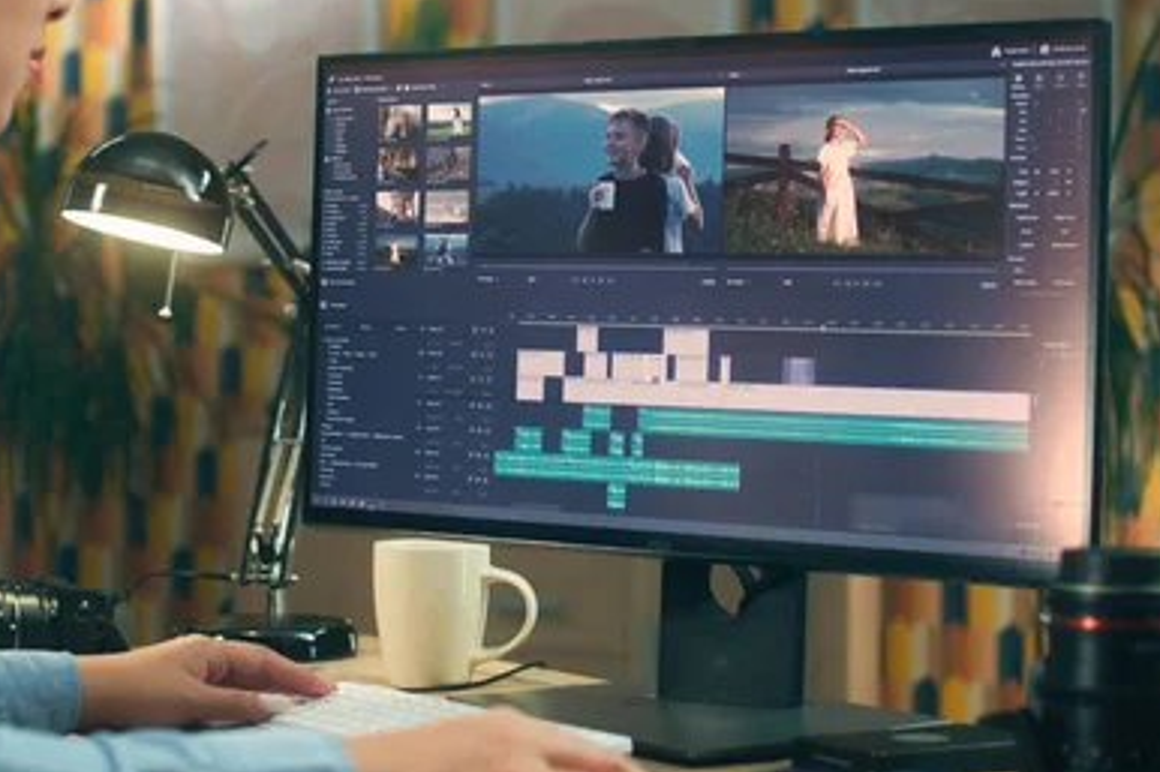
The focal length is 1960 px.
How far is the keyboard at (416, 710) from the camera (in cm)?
131.2
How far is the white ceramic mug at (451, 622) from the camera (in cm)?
152.2
